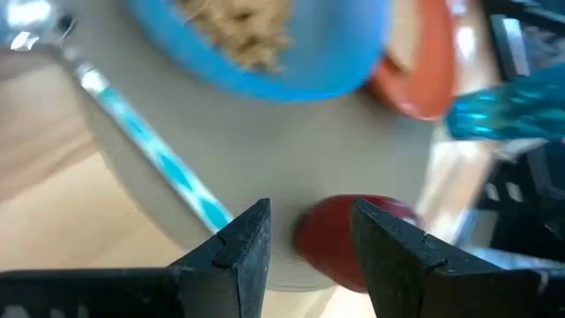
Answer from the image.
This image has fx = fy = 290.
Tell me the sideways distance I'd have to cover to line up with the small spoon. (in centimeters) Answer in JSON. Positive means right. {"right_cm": -12.5}
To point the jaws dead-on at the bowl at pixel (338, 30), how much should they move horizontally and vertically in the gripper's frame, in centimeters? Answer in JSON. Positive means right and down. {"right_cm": 2.9, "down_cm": -7.5}
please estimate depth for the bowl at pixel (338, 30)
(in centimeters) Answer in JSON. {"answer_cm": 21.3}
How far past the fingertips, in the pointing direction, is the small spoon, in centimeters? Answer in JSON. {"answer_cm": 4.8}
